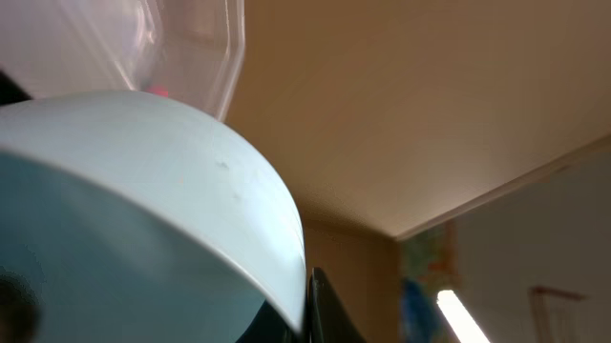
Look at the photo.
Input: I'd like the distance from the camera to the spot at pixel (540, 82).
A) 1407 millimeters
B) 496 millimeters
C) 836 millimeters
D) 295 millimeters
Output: B)
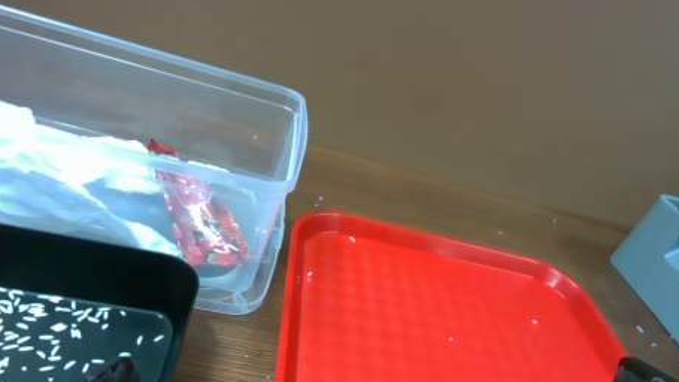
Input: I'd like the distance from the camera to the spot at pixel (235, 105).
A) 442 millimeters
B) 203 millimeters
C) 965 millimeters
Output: A)
